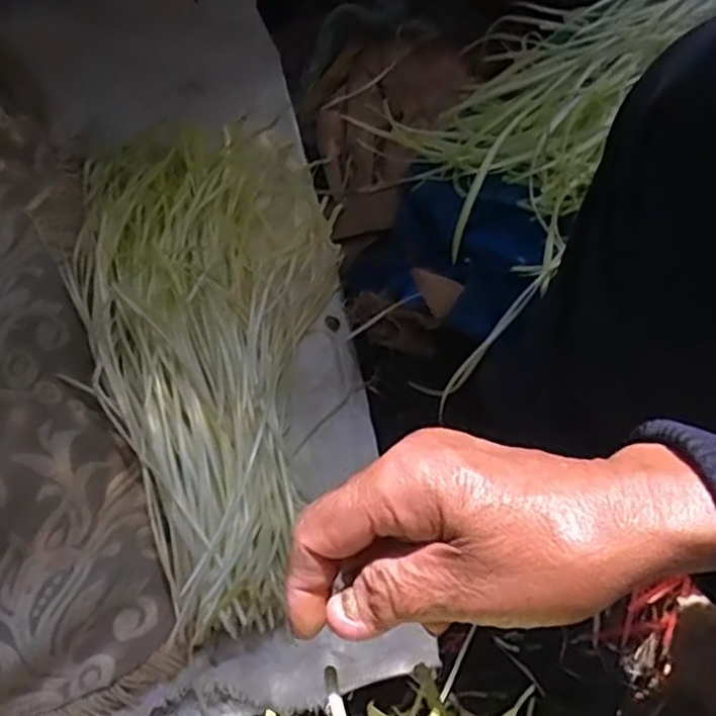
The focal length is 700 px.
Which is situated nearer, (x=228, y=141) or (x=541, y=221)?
(x=541, y=221)

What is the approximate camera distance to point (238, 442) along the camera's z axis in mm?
712

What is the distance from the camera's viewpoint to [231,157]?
0.866 meters

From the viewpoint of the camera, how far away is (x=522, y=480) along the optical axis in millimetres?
258

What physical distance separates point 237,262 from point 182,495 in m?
0.286

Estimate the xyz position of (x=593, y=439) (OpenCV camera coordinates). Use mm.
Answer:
(194, 67, 577)

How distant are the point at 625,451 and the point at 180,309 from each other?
567 mm

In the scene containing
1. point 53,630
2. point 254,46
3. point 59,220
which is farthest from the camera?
point 254,46

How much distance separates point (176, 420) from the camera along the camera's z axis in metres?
0.708

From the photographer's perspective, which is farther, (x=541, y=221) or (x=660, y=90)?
(x=541, y=221)

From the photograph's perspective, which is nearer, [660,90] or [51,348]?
[660,90]

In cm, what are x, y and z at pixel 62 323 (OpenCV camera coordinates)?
(-31.8, -3.8, 75.1)

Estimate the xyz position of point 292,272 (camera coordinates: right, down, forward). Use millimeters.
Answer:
(-74, -97, 791)

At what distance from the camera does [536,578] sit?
9.56 inches

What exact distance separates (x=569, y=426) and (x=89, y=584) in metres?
0.452

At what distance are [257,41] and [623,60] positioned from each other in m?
0.474

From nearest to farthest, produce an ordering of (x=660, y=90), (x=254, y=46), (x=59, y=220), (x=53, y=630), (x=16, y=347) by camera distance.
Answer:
1. (x=660, y=90)
2. (x=53, y=630)
3. (x=16, y=347)
4. (x=59, y=220)
5. (x=254, y=46)

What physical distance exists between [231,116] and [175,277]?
307 millimetres

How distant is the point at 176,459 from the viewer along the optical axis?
684 millimetres

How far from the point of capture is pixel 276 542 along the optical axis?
0.670 metres

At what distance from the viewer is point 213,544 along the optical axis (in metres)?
0.642

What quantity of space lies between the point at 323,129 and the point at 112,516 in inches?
21.26

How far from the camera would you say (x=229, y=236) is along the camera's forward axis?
83.1 centimetres
